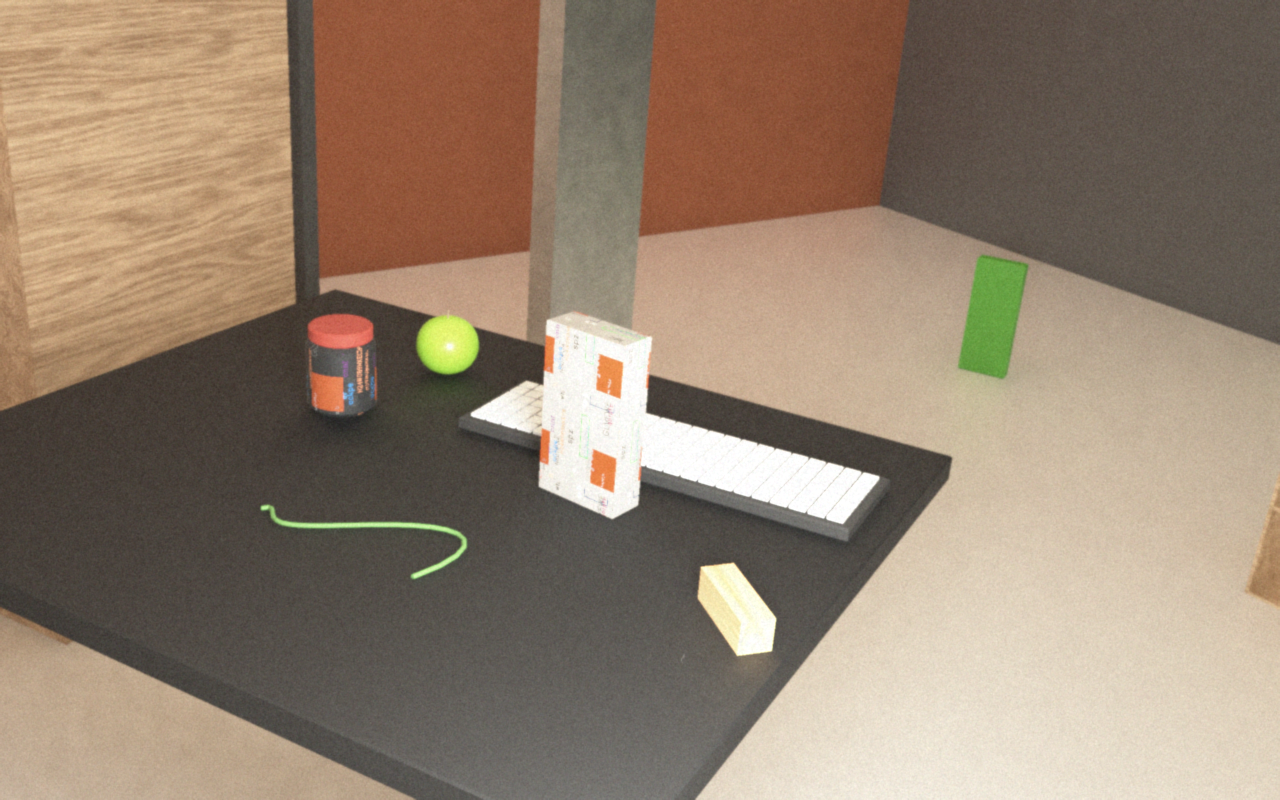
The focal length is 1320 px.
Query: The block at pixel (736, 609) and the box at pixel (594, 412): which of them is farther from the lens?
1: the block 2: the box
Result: 2
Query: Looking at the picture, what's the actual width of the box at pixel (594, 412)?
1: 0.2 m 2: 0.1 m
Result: 2
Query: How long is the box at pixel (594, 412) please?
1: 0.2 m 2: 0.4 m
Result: 1
